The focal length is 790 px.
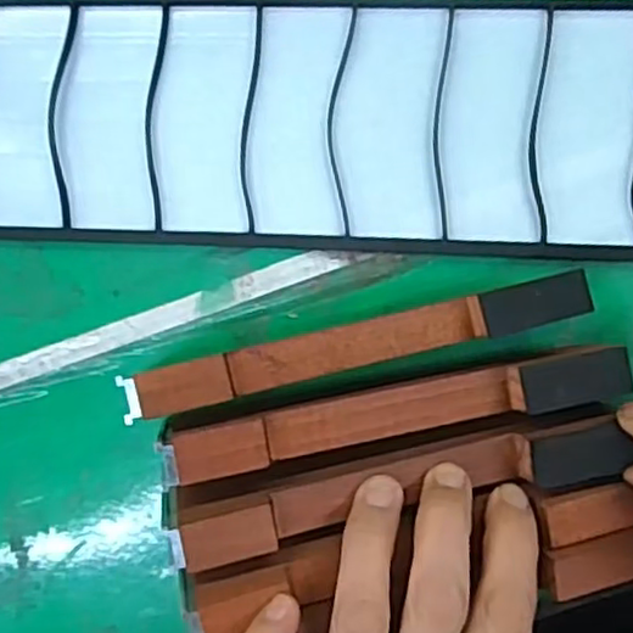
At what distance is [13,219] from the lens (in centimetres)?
31.4

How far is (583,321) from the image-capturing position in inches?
11.92

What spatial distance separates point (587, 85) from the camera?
11.79 inches

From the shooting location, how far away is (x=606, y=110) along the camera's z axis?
30.0 cm

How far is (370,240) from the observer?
0.305 metres

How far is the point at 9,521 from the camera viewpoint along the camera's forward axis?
0.318 meters

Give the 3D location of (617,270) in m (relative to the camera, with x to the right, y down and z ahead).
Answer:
(0.115, -0.017, 0.301)

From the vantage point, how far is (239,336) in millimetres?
310

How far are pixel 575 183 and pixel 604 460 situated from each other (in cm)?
10.9

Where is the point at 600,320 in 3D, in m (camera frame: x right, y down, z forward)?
(0.109, 0.002, 0.302)

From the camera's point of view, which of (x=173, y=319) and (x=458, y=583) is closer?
(x=458, y=583)

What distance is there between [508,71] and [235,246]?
125mm

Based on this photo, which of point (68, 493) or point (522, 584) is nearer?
point (522, 584)

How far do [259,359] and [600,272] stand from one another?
14.0cm

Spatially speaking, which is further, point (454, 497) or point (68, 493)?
point (68, 493)

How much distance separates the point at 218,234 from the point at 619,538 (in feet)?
0.586

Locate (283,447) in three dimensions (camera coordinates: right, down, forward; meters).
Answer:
(-0.010, 0.041, 0.246)

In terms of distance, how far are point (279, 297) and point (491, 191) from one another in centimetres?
9.1

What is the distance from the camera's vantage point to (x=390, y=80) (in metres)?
0.302

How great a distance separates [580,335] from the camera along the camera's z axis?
0.302 meters

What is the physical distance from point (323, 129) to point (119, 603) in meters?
0.202
